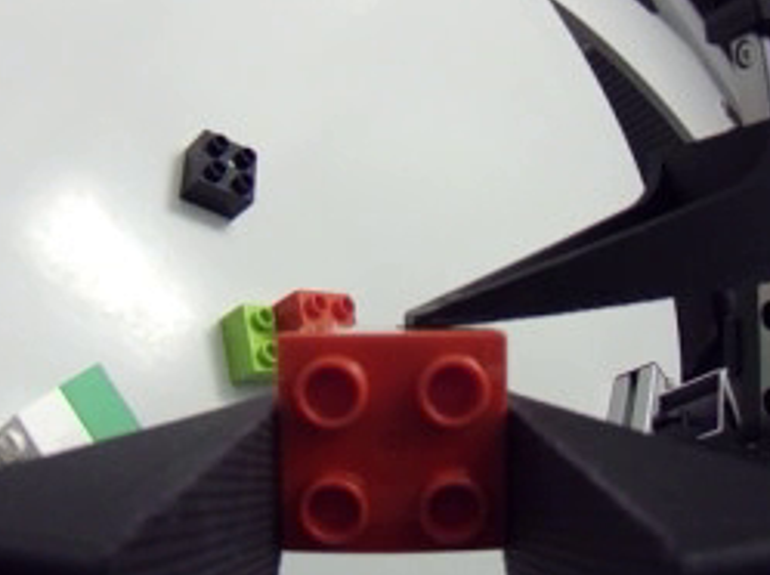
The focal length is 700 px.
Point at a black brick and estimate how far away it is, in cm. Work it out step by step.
Location: (218, 174)
Opposite edges: (183, 157), (255, 193)
Size in the image = sqrt((255 - 183)**2 + (193 - 157)**2) = 80 px
Physical size ~ 3.9 cm
Distance = focal length * physical size / size in the image = 700 * 3.9 / 80 = 34.1 cm
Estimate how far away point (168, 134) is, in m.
0.34
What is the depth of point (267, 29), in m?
0.43
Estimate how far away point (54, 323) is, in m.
0.25
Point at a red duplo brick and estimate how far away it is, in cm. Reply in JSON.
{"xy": [394, 437], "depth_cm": 9.5}
